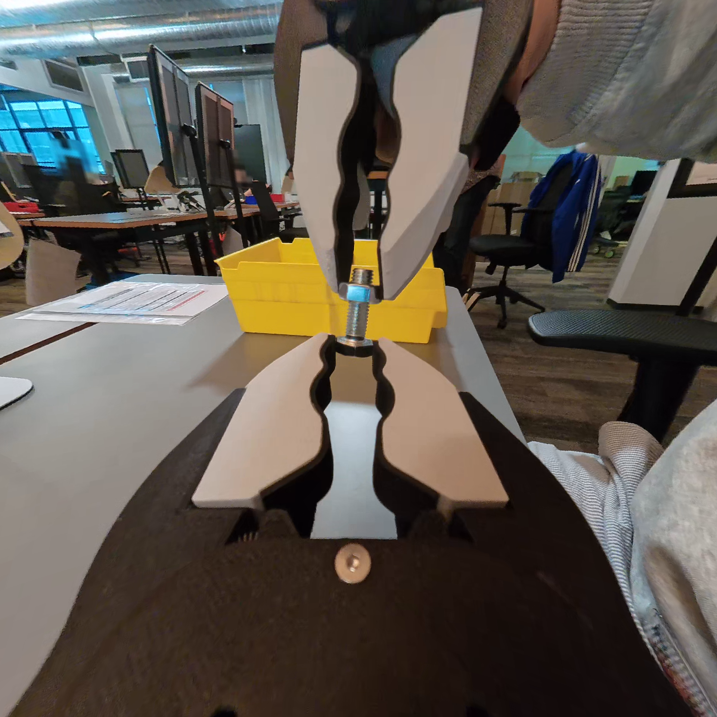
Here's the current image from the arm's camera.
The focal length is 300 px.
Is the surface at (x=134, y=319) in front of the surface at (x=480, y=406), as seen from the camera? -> No.
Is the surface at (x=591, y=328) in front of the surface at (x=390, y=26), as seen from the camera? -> No.
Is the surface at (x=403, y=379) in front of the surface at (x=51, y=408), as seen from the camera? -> Yes.
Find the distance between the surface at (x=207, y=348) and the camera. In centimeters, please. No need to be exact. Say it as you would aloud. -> Thirty-nine centimetres.
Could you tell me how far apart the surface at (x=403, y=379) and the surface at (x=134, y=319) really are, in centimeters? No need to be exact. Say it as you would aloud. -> Fifty-four centimetres.
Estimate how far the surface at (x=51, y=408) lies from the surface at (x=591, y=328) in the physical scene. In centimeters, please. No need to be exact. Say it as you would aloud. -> Fifty-seven centimetres.
